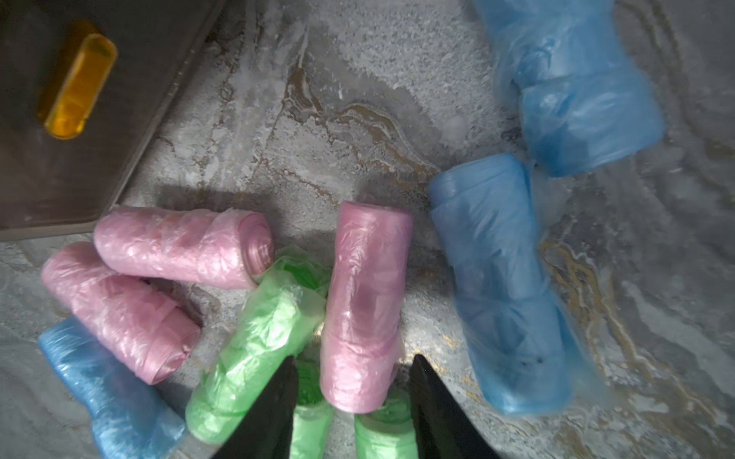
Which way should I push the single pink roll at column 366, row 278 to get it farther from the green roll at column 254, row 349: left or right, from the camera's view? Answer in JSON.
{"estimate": "right"}
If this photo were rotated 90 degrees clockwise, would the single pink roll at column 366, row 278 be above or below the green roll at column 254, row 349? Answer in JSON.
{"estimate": "below"}
